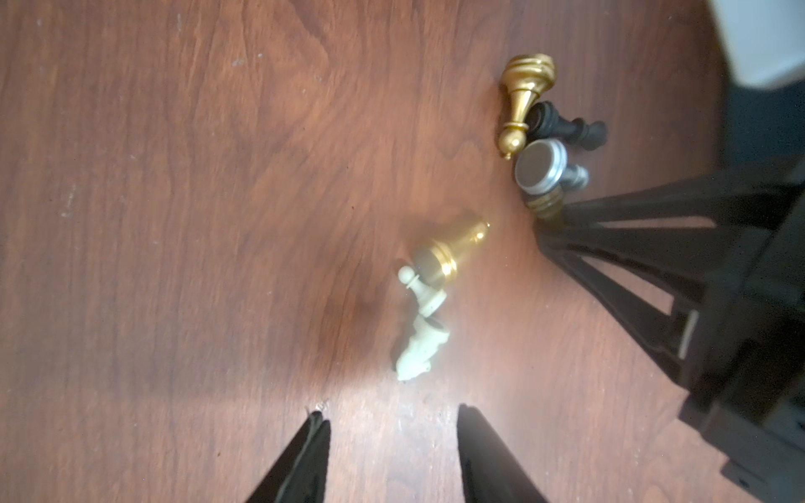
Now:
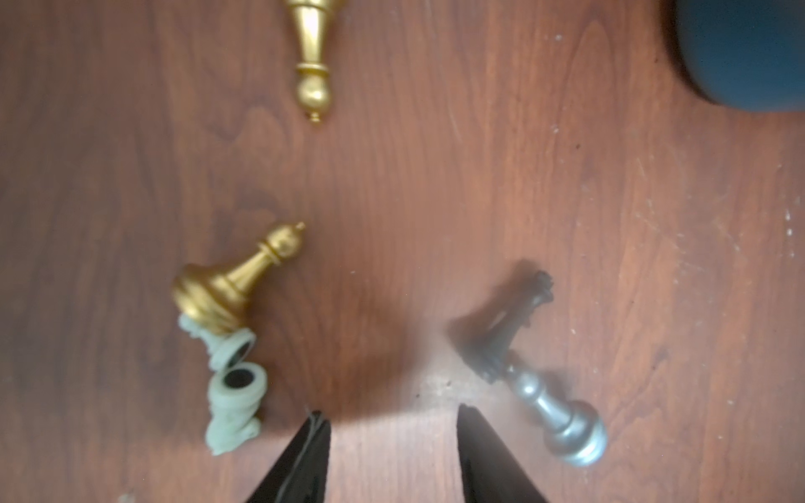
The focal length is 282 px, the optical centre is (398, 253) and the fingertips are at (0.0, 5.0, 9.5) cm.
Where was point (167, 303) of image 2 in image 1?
[385, 260]
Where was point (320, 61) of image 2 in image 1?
[523, 122]
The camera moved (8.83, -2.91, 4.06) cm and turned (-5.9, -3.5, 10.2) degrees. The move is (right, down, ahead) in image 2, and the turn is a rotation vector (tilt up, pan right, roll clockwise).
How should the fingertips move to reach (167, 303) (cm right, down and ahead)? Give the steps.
In image 1: (385, 260)
Lens distortion: small
Without the rotation = (385, 260) rotated by (5.9, 3.5, -10.2) degrees = (401, 232)
Shift in x = 401 - 167 = 234 px
Pixels from centre = 401 - 398 = 3 px
Depth = (focal length · move right - pixels from centre · move ahead) / shift = (282 · 8.83 - 3 · 4.06) / 234 = (2490.06 - 12.18) / 234 = 2477.88 / 234 = 10.6 cm
Right of the camera ≈ -8.7 cm
Down from the camera ≈ 1.7 cm
From the fingertips = (right, down, depth) - fingertips = (-8.7, 1.7, 10.6) - (0.0, 5.0, 9.5) = (-8.7, -3.3, 1.1) cm
Between the fingers? no
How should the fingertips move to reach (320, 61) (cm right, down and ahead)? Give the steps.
In image 1: (523, 122)
Lens distortion: small
Without the rotation = (523, 122) rotated by (5.9, 3.5, -10.2) degrees = (522, 56)
Shift in x = 522 - 320 = 202 px
Pixels from centre = 522 - 398 = 124 px
Depth = (focal length · move right - pixels from centre · move ahead) / shift = (282 · 8.83 - 124 · 4.06) / 202 = (2490.06 - 503.44) / 202 = 1986.62 / 202 = 9.8 cm
Right of the camera ≈ -2.7 cm
Down from the camera ≈ -6.3 cm
From the fingertips = (right, down, depth) - fingertips = (-2.7, -6.3, 9.8) - (0.0, 5.0, 9.5) = (-2.7, -11.3, 0.3) cm
Between the fingers? no
